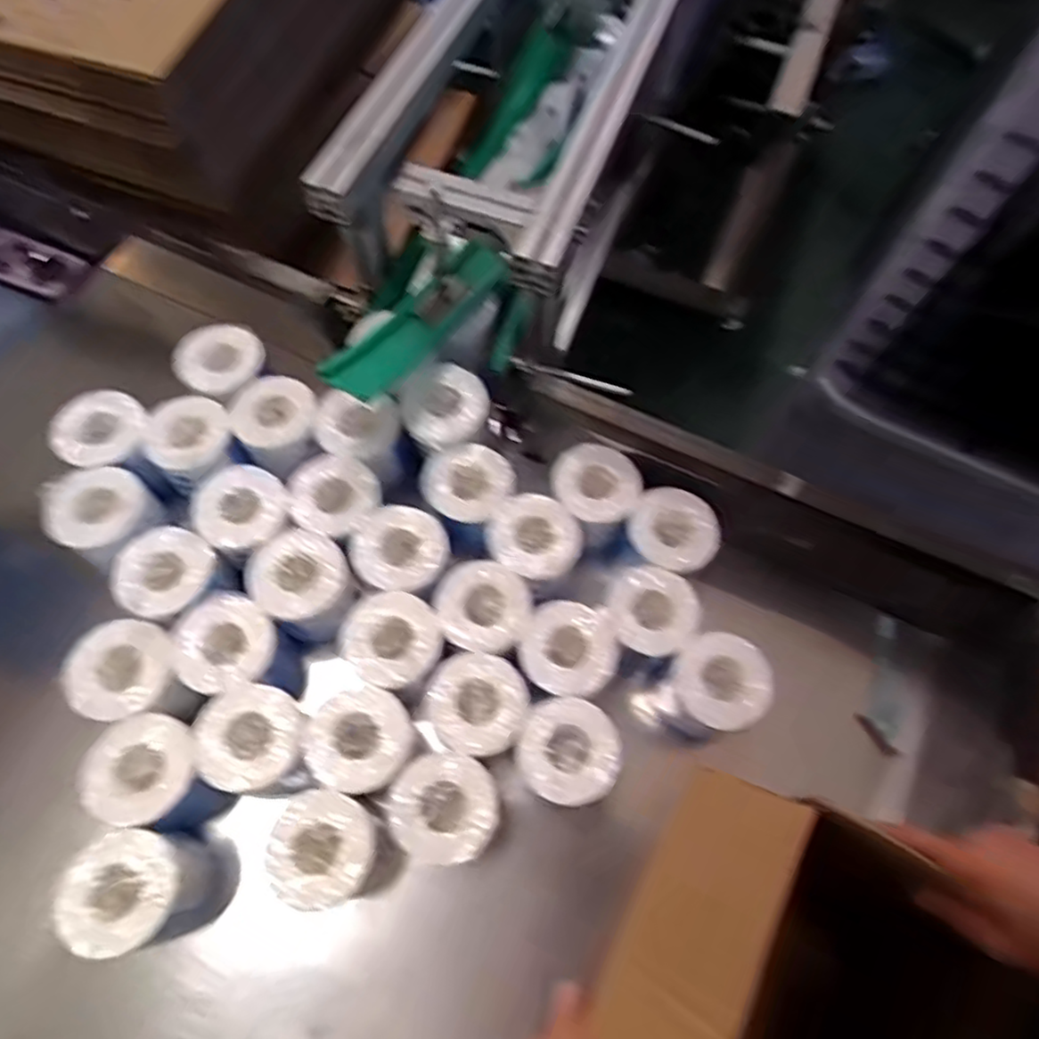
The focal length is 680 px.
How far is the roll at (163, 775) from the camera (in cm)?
68.0
